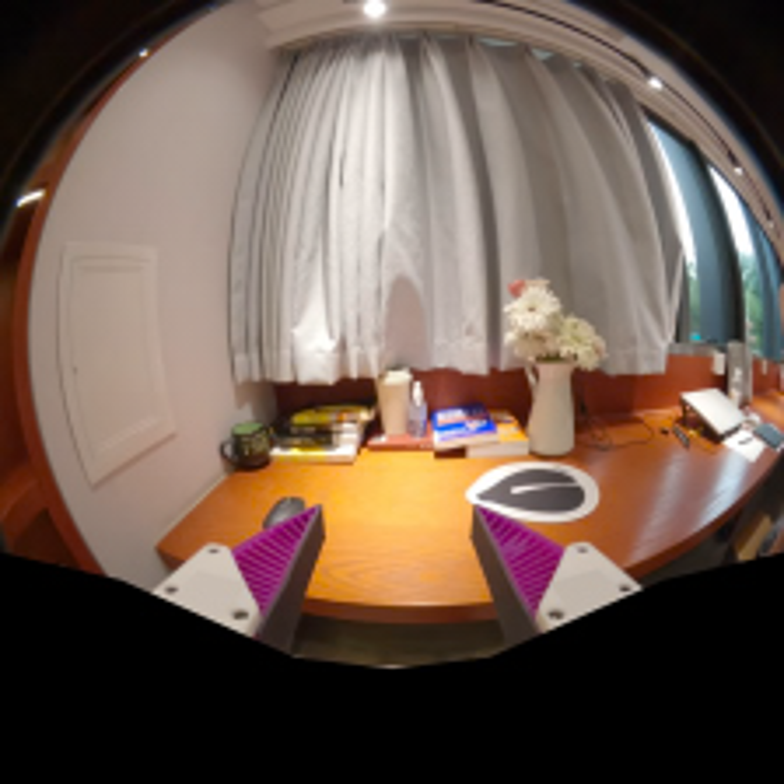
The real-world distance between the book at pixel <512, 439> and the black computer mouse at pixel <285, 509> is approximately 50.3 centimeters.
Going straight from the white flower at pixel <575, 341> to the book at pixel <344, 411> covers 56.1 centimeters.
